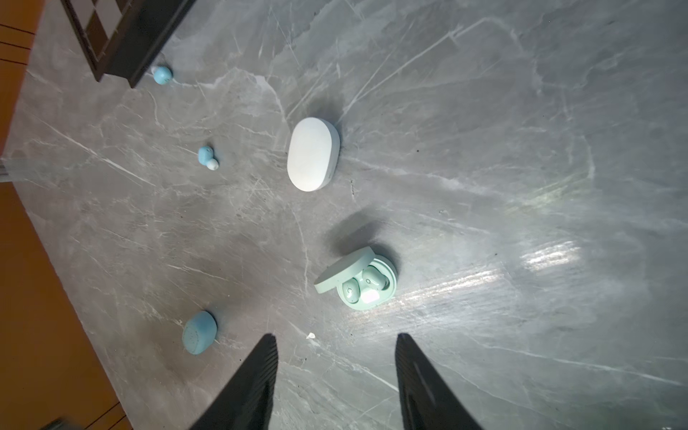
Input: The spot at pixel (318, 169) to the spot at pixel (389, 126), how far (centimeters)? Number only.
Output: 6.7
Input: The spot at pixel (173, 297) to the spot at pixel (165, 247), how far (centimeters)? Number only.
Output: 8.1
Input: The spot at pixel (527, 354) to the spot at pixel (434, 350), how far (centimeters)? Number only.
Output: 7.0
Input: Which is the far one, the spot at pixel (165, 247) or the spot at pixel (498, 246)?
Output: spot at pixel (165, 247)
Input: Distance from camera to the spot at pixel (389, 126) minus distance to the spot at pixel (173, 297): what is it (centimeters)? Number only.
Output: -18.5
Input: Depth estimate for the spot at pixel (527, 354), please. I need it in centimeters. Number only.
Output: 19.0
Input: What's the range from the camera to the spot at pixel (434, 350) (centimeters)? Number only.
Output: 22.1
